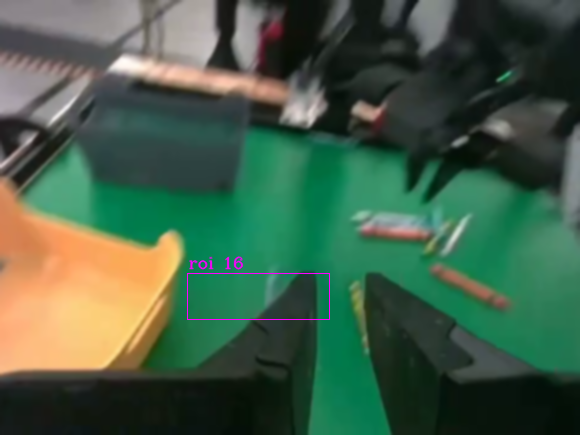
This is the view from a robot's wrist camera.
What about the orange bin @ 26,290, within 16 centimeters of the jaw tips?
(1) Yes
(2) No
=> (2)
